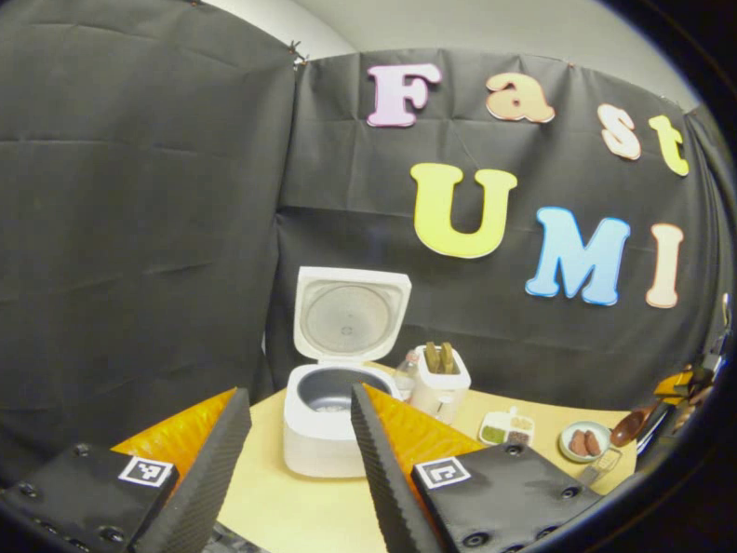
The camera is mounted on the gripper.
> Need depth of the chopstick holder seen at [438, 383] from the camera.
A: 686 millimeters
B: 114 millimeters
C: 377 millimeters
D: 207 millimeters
A: 686 millimeters
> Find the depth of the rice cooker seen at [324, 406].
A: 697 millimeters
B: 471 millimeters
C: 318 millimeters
A: 697 millimeters
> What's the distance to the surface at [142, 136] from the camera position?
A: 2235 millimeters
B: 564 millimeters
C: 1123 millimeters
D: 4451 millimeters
B: 564 millimeters
